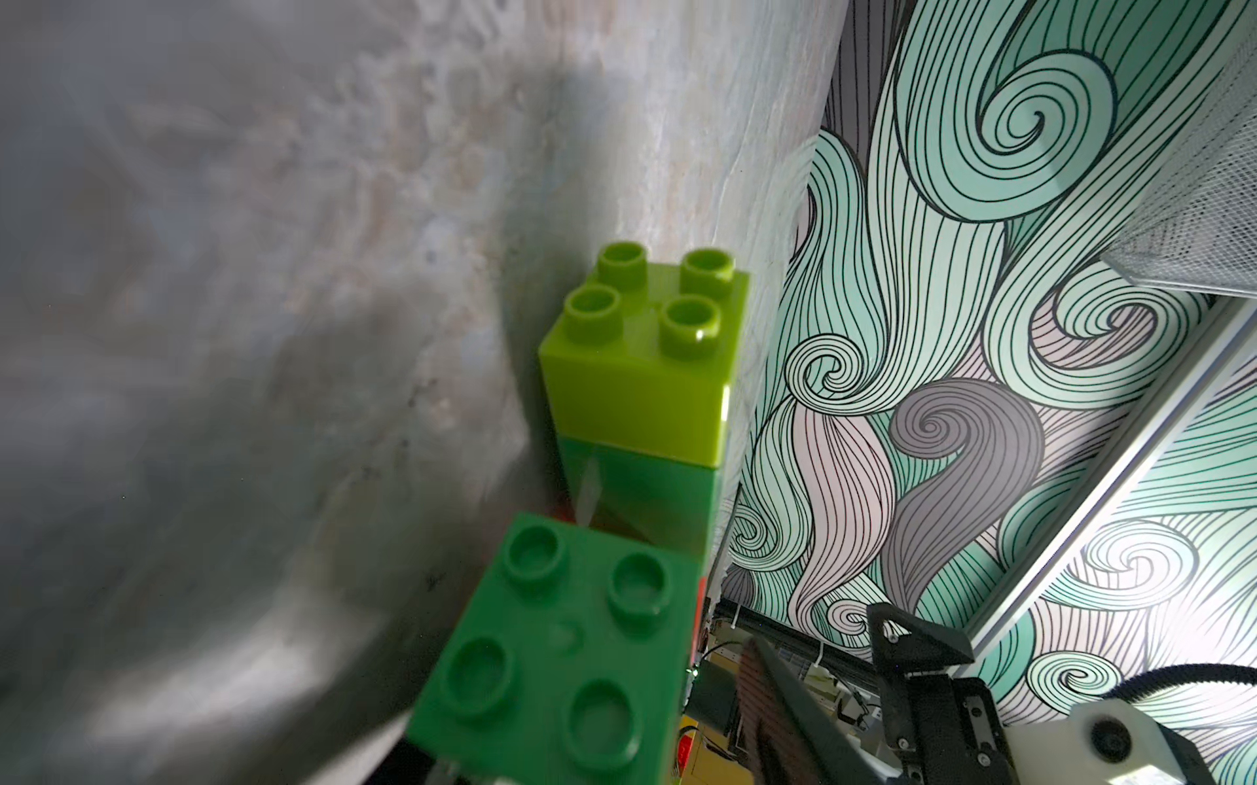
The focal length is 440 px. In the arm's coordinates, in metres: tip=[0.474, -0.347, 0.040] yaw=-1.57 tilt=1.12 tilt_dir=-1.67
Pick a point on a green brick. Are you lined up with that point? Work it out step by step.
Green brick: at (639, 350)
Where the gripper would land if it went straight down: (519, 598)
Error right in the image ~ 0.012 m
Error up in the image ~ 0.060 m
Image right, in the arm's axes = (cos(yaw), sin(yaw)) = (cos(-1.57), sin(-1.57)) = (0.001, -1.000)
Image up, in the arm's axes = (-sin(yaw), cos(yaw)) = (1.000, 0.001)
Move = error right * image right + error up * image up = 0.012 * (0.001, -1.000) + 0.060 * (1.000, 0.001) = (0.060, -0.012) m
Target = tip + move = (0.474, -0.347) + (0.060, -0.012) = (0.534, -0.359) m
Length of the move = sqrt(0.060**2 + (-0.012)**2) = 0.061 m
Lined up (within 0.02 m)? 0.061 >= 0.02, so no
